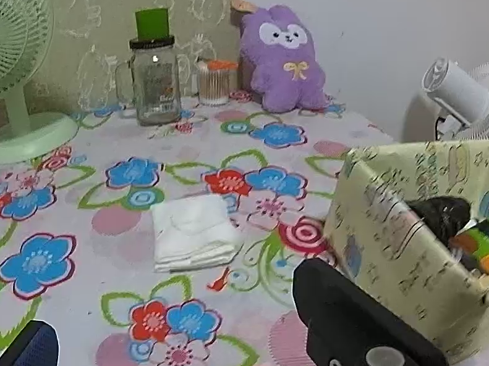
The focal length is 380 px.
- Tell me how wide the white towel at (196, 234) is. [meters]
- roughly 0.071 m
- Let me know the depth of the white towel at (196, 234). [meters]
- roughly 0.322 m
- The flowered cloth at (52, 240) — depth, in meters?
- roughly 0.363 m
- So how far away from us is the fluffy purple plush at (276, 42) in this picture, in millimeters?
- roughly 601 mm
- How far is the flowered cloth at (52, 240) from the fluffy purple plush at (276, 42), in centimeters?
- roughly 48.5 cm
